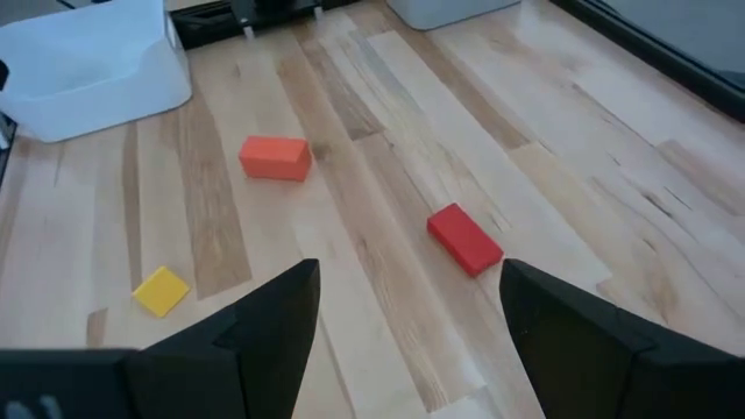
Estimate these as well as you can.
Okay so which is closer to the fingers, the orange block at x=275, y=156 or the red block at x=474, y=250? -> the red block
